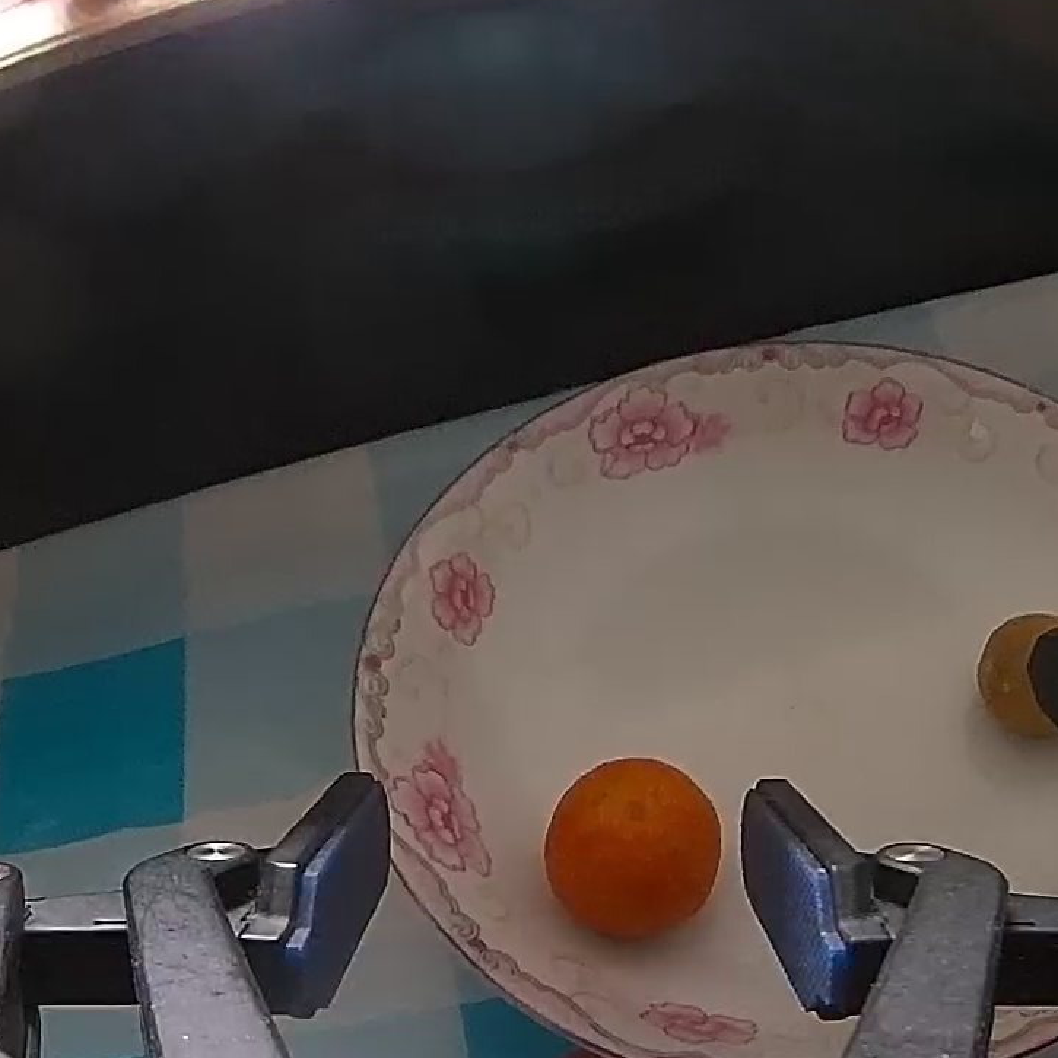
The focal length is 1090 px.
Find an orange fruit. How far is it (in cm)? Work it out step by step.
Location: (631, 847)
Edge pixels: (605, 937), (663, 762)
Size in the image = √((663 - 605)² + (937 - 762)²) = 184 px
Real size ≈ 3.3 cm
Depth = focal length × real size / size in the image = 1090 × 3.3 / 184 = 19.5 cm
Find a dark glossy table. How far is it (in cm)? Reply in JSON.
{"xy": [577, 5], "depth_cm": 22.1}
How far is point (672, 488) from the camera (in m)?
0.263
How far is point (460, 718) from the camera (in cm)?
22.1
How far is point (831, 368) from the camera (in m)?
0.263
